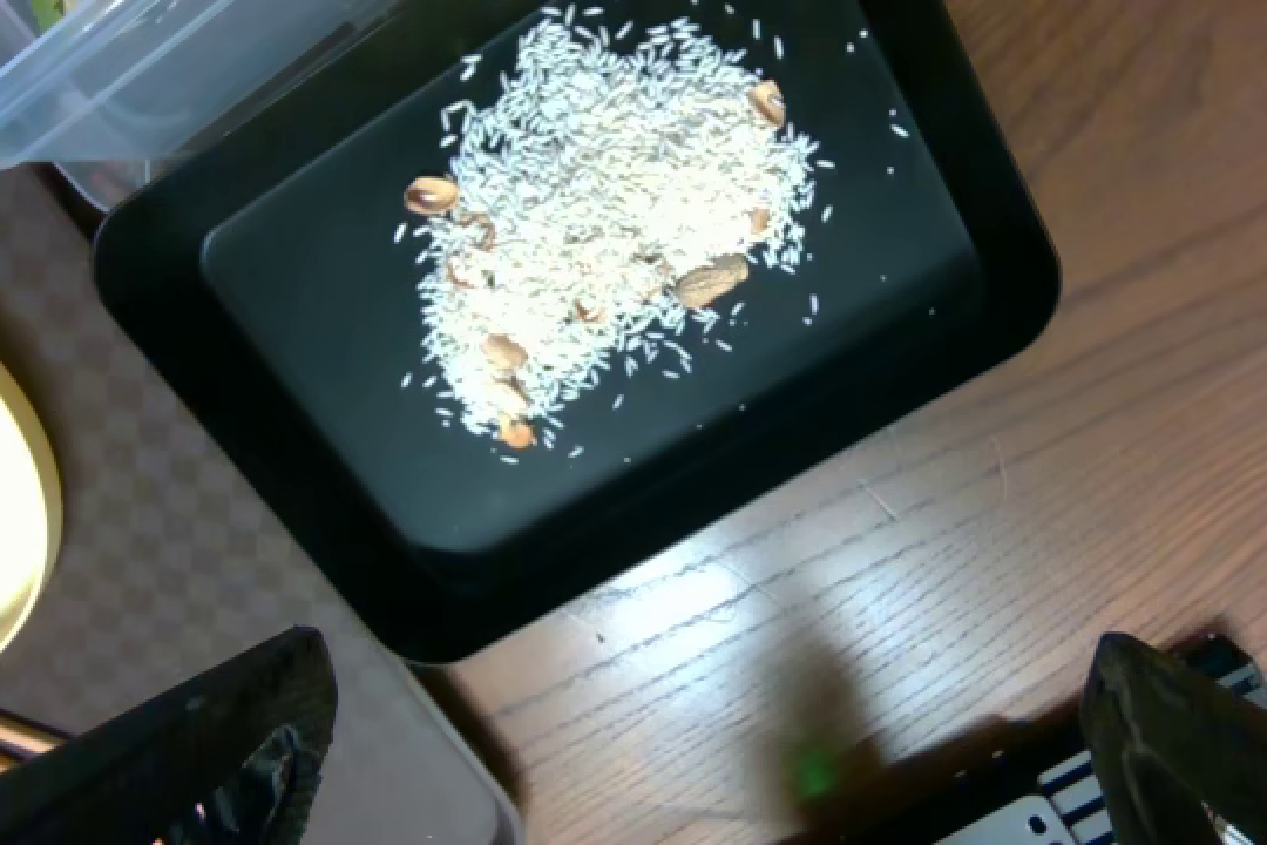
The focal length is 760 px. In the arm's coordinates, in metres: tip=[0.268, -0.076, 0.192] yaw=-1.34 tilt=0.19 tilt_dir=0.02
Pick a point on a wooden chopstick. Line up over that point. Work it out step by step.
Wooden chopstick: pixel (19, 738)
Going straight down, the gripper lands at: (681, 382)
Error right in the picture ~ -0.286 m
Error up in the picture ~ -0.157 m
Picture right, in the arm's axes = (cos(yaw), sin(yaw)) = (cos(-1.34), sin(-1.34)) = (0.229, -0.973)
Picture up, in the arm's axes = (-sin(yaw), cos(yaw)) = (0.973, 0.229)
Move = error right * picture right + error up * picture up = -0.286 * (0.229, -0.973) + (-0.157) * (0.973, 0.229) = (-0.218, 0.242) m
New position = tip + move = (0.268, -0.076) + (-0.218, 0.242) = (0.050, 0.166) m
Length of the move = sqrt((-0.218)**2 + 0.242**2) = 0.326 m
Already lined up (within 0.02 m)? 0.326 >= 0.02, so no
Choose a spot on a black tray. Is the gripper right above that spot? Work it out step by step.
Black tray: pixel (254, 273)
Going straight down, the gripper lands at: (681, 382)
Error right in the picture ~ -0.157 m
Error up in the picture ~ 0.041 m
Picture right, in the arm's axes = (cos(yaw), sin(yaw)) = (cos(-1.34), sin(-1.34)) = (0.229, -0.973)
Picture up, in the arm's axes = (-sin(yaw), cos(yaw)) = (0.973, 0.229)
Move = error right * picture right + error up * picture up = -0.157 * (0.229, -0.973) + 0.041 * (0.973, 0.229) = (0.004, 0.162) m
New position = tip + move = (0.268, -0.076) + (0.004, 0.162) = (0.272, 0.086) m
Length of the move = sqrt(0.004**2 + 0.162**2) = 0.162 m
Lined up (within 0.02 m)? 0.162 >= 0.02, so no
